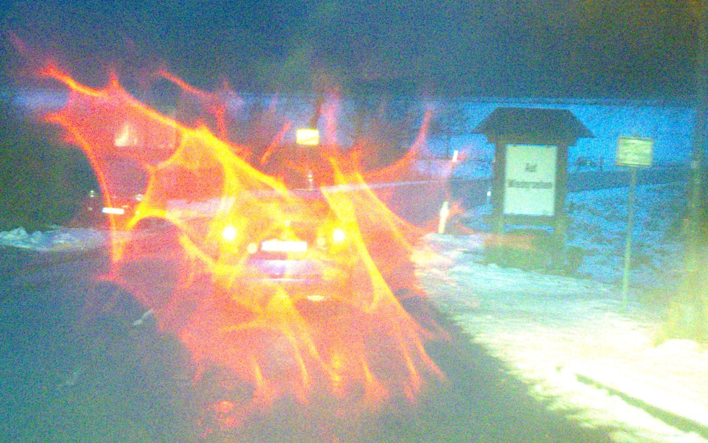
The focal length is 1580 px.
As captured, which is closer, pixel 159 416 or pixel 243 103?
pixel 159 416

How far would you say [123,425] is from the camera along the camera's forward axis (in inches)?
399

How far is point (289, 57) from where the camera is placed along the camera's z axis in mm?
68176

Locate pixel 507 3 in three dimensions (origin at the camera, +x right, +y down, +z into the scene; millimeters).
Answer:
(1938, -2725, 19849)

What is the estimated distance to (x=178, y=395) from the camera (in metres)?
11.7

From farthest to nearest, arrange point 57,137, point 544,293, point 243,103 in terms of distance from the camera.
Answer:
point 243,103, point 57,137, point 544,293

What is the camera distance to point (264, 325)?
1807 cm

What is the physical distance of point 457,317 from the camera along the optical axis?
19.0m

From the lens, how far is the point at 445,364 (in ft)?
45.2

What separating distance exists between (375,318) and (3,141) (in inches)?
528

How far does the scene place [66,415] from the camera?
1067 centimetres

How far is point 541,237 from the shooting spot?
27.7 metres

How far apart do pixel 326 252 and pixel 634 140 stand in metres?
4.09

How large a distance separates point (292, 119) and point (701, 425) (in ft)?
194

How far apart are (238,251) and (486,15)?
4.57 meters

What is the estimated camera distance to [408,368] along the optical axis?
13782 millimetres

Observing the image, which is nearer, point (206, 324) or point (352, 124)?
point (206, 324)

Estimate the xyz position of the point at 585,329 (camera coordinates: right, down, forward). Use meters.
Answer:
(2.56, 1.18, 17.47)

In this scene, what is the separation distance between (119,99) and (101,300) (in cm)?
2724

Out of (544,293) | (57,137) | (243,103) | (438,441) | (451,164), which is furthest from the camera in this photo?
(243,103)

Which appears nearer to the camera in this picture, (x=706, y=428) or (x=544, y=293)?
(x=706, y=428)

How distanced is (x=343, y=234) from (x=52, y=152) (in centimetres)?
1712

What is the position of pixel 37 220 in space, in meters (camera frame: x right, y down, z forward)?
(-6.68, -0.03, 33.42)
